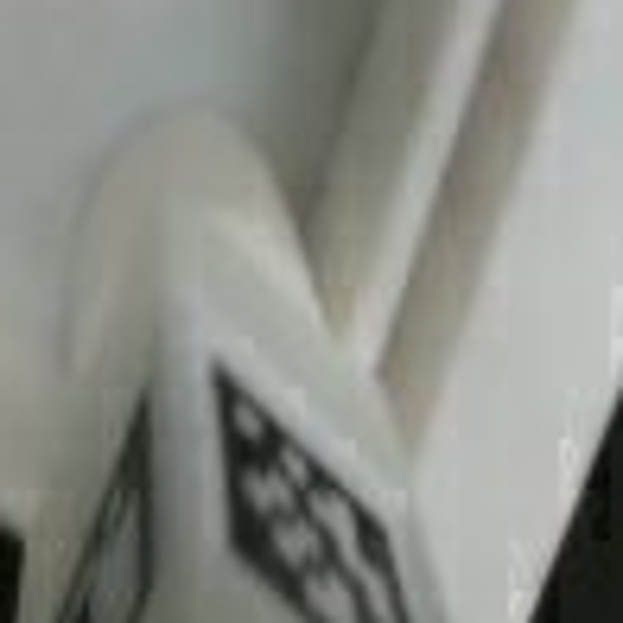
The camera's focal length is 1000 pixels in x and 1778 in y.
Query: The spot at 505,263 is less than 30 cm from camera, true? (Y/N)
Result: Y
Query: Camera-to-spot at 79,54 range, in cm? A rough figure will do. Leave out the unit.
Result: 14
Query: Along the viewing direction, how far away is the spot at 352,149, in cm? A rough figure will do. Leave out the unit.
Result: 14
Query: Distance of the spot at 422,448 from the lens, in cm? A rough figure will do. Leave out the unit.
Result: 13
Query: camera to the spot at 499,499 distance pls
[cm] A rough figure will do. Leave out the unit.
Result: 13
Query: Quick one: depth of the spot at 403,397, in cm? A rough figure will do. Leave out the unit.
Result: 13
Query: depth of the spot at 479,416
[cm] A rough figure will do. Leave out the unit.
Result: 13
